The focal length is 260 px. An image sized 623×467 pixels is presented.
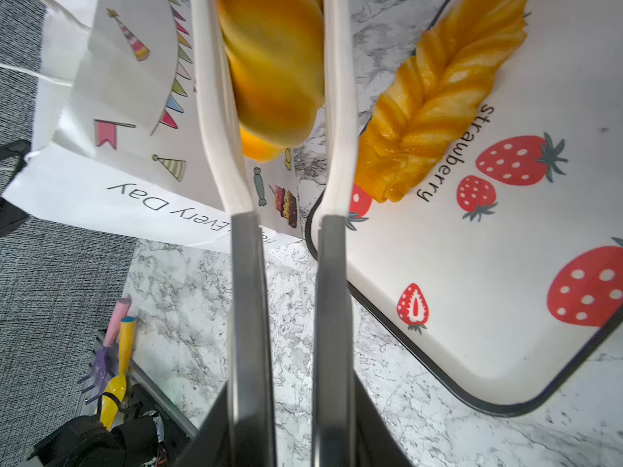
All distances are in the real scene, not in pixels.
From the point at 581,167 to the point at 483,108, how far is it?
0.315 ft

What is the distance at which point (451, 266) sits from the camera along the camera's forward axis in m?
0.27

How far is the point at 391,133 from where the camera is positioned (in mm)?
286

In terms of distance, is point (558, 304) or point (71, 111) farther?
point (558, 304)

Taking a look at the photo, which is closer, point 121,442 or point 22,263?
point 121,442

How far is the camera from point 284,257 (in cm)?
37.7

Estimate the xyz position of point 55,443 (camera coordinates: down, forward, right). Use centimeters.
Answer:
(26.1, 33.5, -34.0)

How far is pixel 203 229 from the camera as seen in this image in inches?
10.40

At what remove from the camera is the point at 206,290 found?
0.45 meters

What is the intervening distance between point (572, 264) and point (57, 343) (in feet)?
2.85

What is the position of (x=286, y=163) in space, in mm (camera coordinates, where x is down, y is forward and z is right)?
(-95, 371, -37)

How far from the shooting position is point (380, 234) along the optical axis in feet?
1.01

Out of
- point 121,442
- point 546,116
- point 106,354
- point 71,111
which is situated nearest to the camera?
point 71,111

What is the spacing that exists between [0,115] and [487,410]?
0.81 meters

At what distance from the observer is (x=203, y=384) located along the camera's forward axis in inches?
16.24

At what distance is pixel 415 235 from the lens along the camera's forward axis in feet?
0.95

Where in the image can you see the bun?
[273, 68]

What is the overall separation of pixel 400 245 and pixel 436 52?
191mm
